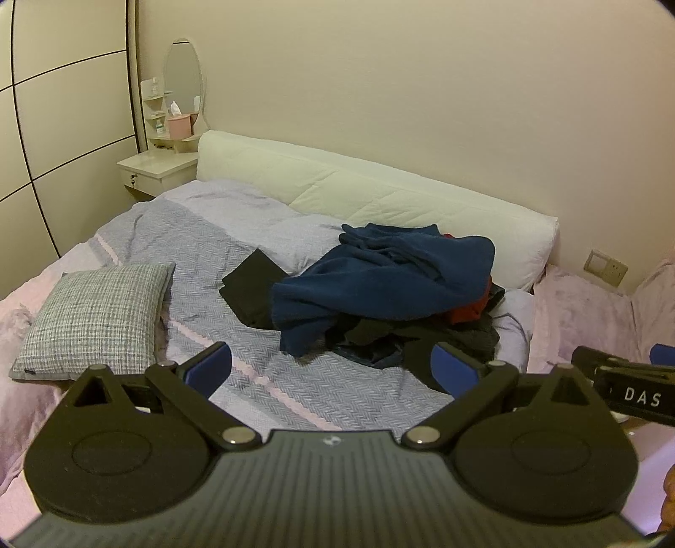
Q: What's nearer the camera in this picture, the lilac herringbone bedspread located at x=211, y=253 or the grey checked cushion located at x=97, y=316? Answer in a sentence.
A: It looks like the grey checked cushion is nearer.
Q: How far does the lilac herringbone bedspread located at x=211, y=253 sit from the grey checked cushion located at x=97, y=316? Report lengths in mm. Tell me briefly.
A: roughly 397mm
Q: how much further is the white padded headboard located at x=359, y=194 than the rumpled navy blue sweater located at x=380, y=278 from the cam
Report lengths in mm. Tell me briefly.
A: 349mm farther.
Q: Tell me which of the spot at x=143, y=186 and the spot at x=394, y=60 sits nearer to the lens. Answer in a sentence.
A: That's the spot at x=394, y=60.
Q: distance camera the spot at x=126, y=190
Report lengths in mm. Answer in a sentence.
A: It's roughly 1724mm from the lens.
